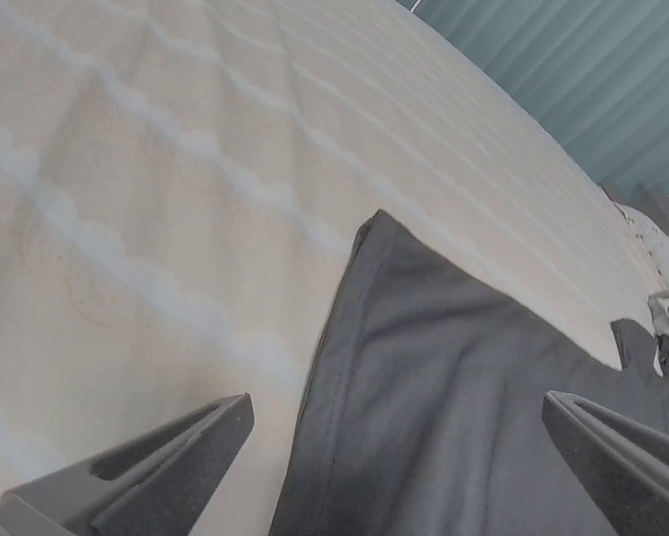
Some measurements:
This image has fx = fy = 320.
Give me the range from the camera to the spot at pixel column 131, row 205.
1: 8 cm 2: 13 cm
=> 2
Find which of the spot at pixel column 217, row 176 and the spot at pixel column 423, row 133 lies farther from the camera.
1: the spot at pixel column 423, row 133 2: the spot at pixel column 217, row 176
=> 1
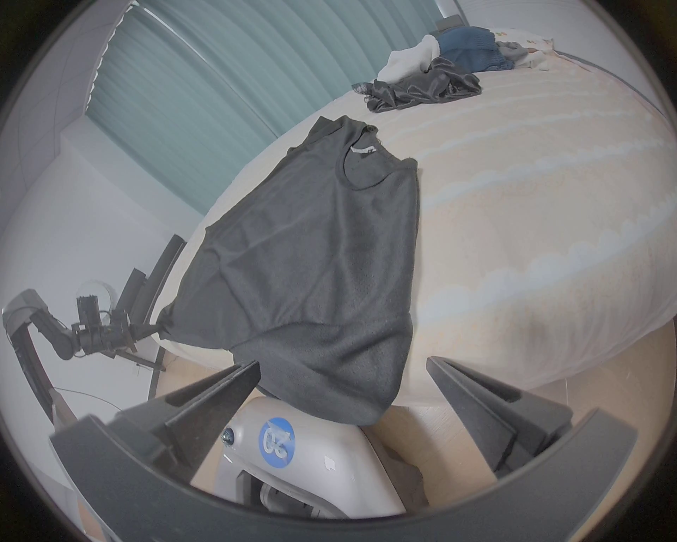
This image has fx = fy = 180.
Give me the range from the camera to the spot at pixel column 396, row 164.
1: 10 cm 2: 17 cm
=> 2
